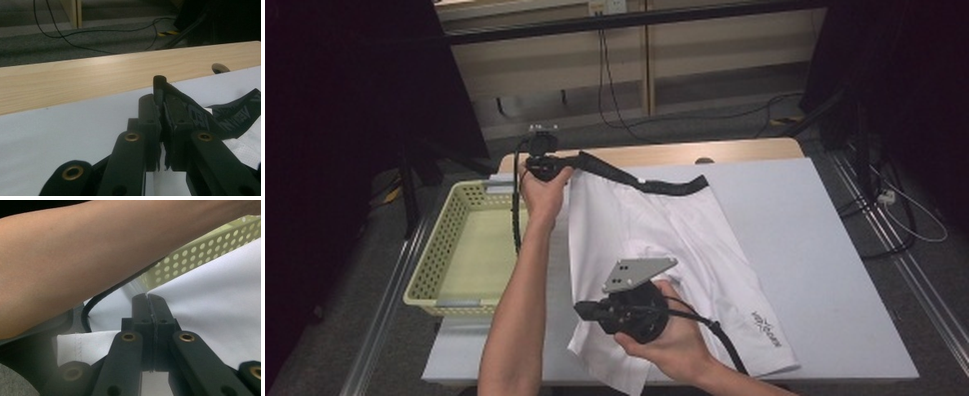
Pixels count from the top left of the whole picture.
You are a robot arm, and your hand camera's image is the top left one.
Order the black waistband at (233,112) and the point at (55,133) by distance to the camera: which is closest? The point at (55,133)
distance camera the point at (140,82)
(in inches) 12.5 inches
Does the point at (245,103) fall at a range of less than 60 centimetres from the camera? Yes
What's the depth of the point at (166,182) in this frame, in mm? 202 millimetres
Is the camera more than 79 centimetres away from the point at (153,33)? Yes
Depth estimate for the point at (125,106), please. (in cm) 25.4 centimetres
